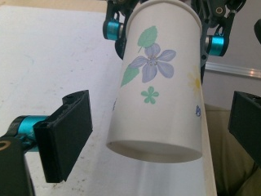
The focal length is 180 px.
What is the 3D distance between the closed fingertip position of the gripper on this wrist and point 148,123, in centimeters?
2.8

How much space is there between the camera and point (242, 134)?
3.45 inches

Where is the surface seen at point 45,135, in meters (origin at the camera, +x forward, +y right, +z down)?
(0.068, -0.031, 0.014)

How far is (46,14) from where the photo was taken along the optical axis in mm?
469

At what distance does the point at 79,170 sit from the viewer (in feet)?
0.723

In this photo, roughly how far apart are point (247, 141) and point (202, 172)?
0.150 meters

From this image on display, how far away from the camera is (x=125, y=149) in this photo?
0.101 meters

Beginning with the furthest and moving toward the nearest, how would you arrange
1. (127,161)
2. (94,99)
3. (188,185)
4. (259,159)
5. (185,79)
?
(94,99) > (127,161) > (188,185) > (185,79) > (259,159)

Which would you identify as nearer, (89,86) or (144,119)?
(144,119)

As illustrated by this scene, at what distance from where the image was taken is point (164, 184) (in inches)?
8.10

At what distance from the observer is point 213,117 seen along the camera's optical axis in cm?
36.7

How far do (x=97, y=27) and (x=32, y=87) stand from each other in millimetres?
207

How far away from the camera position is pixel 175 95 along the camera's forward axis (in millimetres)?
91

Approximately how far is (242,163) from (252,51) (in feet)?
4.277

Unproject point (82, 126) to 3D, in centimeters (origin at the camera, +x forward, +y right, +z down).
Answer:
(9.2, -2.4, 1.4)

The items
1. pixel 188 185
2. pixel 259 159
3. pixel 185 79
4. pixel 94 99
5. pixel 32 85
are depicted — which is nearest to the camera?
pixel 259 159

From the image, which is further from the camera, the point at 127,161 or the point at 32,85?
the point at 32,85

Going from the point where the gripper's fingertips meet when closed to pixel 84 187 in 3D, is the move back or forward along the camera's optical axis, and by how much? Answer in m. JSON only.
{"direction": "forward", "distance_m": 0.096}

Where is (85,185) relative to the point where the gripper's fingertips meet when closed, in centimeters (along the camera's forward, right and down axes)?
(9.7, -7.1, 9.4)

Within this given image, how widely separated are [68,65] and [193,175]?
0.923 ft

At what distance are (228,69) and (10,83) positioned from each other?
4.112 ft

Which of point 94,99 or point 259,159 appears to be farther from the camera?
point 94,99

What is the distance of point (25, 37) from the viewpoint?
15.88 inches

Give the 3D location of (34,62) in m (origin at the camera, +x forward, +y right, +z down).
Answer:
(0.350, -0.181, -0.068)

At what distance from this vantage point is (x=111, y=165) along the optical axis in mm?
223

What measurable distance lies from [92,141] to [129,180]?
0.071 meters

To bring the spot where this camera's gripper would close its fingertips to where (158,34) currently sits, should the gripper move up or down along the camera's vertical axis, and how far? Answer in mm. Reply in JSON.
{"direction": "up", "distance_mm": 45}
